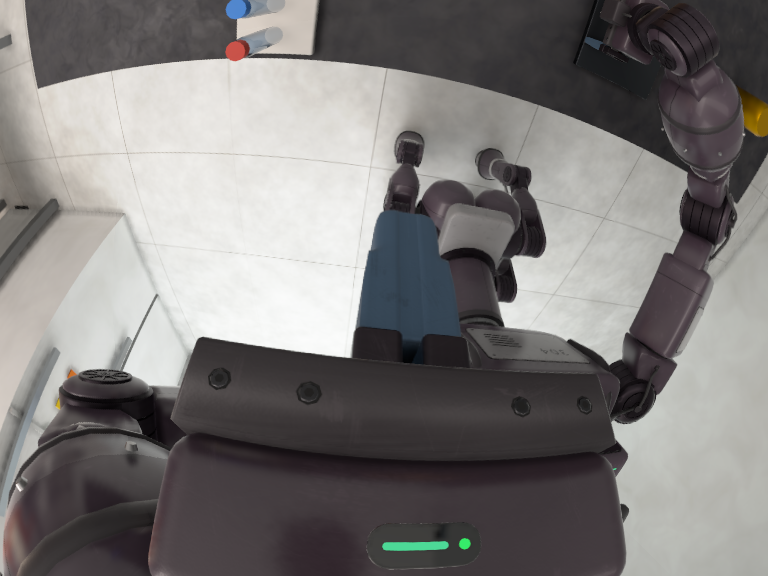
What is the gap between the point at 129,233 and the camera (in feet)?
5.26

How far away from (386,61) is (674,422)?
3098 mm

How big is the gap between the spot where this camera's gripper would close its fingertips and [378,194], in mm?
1408

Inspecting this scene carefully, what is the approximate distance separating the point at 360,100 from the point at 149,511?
1336mm

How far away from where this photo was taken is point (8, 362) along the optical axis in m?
0.82

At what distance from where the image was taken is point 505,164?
108.0 cm

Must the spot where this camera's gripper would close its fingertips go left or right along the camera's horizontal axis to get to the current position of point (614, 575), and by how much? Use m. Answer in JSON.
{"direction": "right", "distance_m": 0.041}

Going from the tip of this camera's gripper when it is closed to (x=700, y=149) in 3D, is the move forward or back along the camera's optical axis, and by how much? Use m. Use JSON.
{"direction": "forward", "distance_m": 0.144}

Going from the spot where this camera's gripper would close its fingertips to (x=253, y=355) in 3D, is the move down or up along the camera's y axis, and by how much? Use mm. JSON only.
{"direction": "down", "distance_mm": 27}

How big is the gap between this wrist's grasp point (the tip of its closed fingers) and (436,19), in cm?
44.9

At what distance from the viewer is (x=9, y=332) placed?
0.90m

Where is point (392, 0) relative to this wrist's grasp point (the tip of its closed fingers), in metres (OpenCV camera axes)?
(0.007, -0.385, 0.232)

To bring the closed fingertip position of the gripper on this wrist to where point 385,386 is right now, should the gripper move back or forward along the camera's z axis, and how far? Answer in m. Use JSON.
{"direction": "back", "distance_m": 0.066}

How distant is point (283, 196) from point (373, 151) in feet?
1.53

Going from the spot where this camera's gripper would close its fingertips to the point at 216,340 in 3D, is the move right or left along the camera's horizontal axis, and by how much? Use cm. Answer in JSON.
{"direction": "left", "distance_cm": 4.0}

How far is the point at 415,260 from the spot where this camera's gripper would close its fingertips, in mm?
31

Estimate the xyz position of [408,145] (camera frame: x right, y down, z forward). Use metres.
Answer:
(0.075, -0.438, 1.000)

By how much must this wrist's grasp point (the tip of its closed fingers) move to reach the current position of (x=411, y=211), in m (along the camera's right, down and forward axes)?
(0.070, -0.195, 0.795)

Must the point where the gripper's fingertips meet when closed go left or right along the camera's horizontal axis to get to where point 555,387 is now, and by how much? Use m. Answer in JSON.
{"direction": "right", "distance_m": 0.034}

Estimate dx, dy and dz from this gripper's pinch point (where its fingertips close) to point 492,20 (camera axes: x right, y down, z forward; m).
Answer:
(0.150, -0.369, 0.244)
